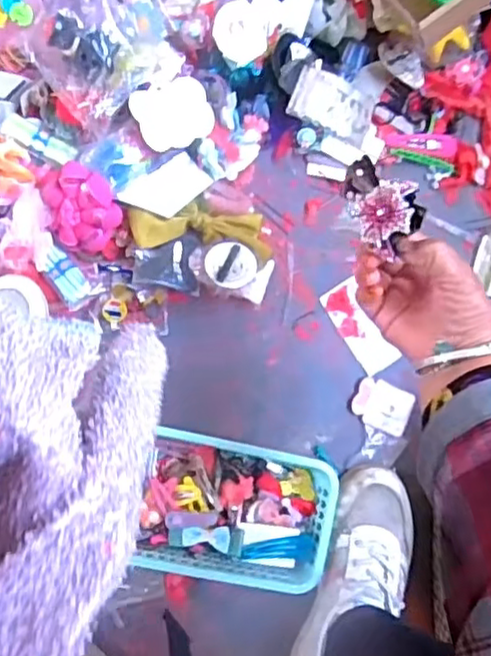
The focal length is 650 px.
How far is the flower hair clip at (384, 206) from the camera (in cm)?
45.8
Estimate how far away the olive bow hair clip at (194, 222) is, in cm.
65.5
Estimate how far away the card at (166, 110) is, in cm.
64.7
